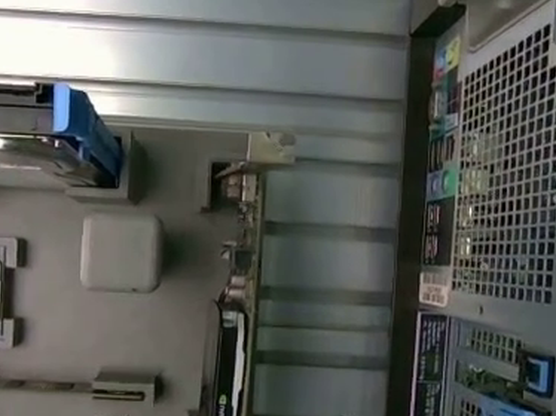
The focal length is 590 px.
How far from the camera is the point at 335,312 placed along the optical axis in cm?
36.5

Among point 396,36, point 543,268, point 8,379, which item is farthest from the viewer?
point 396,36

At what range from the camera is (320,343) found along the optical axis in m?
0.363

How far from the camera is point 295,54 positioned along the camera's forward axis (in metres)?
0.373

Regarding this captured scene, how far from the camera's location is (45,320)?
33.3cm

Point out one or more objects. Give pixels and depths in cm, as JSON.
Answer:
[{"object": "gpu", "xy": [225, 378], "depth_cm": 27.3}]

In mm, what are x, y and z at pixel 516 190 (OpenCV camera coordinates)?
(100, -7, 265)

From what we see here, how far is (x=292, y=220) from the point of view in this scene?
366mm

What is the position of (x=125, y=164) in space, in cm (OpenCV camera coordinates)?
(-8.2, -2.4, 31.0)

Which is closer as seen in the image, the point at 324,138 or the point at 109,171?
the point at 109,171

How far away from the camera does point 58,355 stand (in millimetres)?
333

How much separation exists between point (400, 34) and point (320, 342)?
0.641 ft

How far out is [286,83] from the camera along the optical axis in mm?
371

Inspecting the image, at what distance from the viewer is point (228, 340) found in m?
0.274

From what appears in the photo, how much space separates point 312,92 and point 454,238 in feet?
0.405

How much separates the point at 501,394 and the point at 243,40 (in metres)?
0.244

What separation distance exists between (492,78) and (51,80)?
0.246 meters

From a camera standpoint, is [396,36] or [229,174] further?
[396,36]
